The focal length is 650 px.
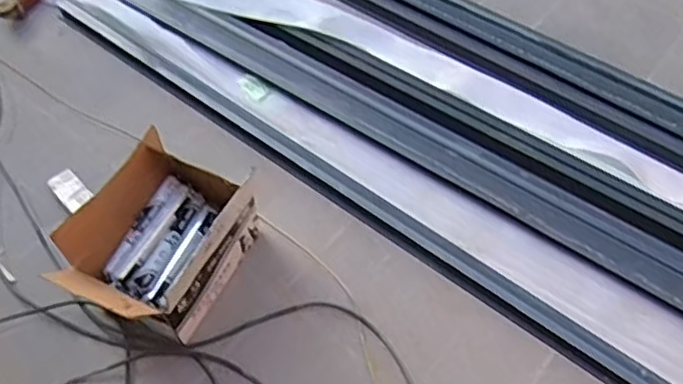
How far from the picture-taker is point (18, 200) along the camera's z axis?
1.76 m

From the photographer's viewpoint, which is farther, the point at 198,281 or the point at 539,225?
the point at 539,225

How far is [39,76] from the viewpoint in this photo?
1997 mm

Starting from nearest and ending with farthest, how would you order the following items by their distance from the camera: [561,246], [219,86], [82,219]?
[82,219], [561,246], [219,86]

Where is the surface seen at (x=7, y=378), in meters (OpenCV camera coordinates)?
(-0.752, 0.420, 1.467)

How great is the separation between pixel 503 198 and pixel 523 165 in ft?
0.40

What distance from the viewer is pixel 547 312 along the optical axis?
1.51m

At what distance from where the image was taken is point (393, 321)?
5.160 ft

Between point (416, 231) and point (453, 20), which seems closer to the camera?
point (416, 231)

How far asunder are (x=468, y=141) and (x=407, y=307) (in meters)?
0.49

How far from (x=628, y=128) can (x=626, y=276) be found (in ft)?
1.50

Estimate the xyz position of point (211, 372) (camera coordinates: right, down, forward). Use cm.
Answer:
(-29.7, 41.4, 149.4)

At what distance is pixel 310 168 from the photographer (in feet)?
5.74

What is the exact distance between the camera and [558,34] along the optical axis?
2.25 meters

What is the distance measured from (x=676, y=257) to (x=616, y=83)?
54.8 cm

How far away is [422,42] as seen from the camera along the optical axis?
6.555ft

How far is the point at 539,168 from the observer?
1728 millimetres

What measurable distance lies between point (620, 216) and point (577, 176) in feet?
0.48

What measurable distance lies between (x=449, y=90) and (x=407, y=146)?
255 mm

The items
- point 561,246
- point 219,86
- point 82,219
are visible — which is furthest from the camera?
point 219,86

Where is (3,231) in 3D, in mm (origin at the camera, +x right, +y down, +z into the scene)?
(-881, 103, 1699)

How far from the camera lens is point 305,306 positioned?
5.173 feet

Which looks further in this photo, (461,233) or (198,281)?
(461,233)
